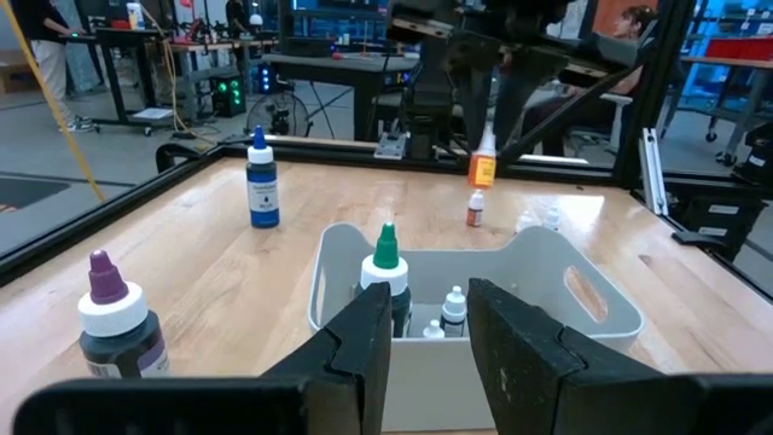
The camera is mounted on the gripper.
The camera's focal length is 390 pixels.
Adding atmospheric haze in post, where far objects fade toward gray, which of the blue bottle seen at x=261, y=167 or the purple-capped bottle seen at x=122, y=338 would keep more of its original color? The purple-capped bottle
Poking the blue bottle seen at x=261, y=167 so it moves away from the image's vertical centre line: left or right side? Right
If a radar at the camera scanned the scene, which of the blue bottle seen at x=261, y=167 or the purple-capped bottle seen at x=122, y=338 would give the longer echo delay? The blue bottle
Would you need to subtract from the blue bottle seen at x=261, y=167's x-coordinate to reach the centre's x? No
